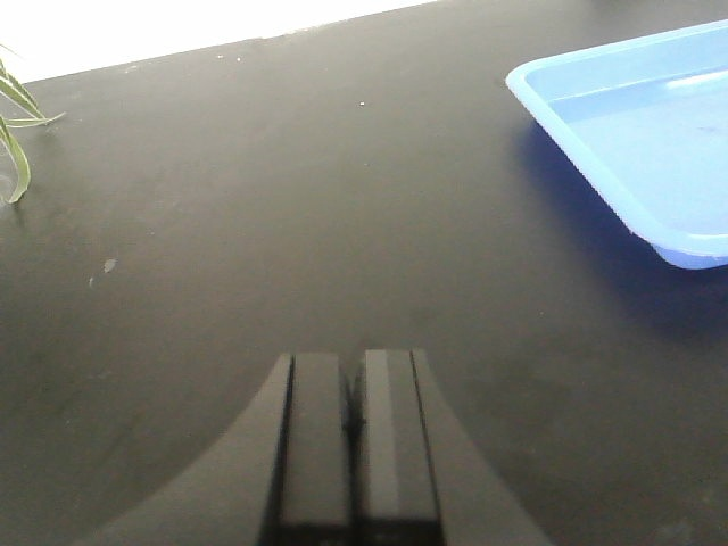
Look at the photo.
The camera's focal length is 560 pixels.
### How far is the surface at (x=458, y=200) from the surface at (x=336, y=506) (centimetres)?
31.2cm

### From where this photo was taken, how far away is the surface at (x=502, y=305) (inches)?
11.4in

